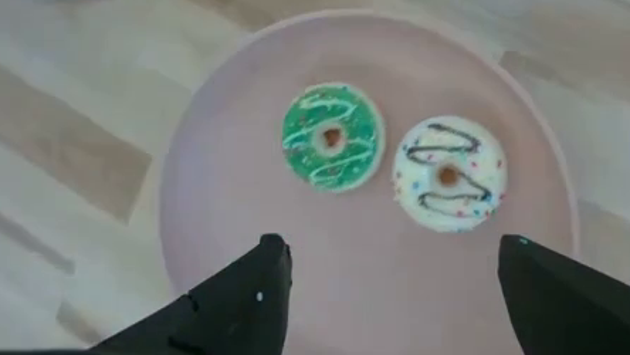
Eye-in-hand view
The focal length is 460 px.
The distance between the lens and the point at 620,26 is 17.8 cm.
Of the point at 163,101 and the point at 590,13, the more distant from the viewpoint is the point at 163,101.
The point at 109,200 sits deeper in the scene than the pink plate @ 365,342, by 5.6 cm.
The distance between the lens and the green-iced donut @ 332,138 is 20.6 cm.
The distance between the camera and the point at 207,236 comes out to 25.0 cm.
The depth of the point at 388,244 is 21.9 cm.
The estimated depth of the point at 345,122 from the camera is 20.3 cm.
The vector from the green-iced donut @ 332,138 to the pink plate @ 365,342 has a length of 10.3 cm.
